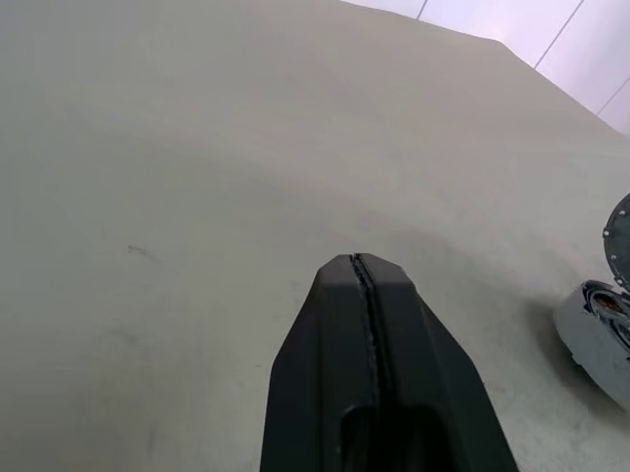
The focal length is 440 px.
(1) Compare the depth of the point at <369, 307> and the point at <617, 336>; which is closer to the camera?
Solution: The point at <369, 307>.
(2) Guess how far the point at <384, 380> is from the lens.
Solution: About 6.2 cm.
(3) Tell me by how much the point at <451, 198> is farther from the camera than the point at <536, 390>.
Solution: About 12.1 cm.
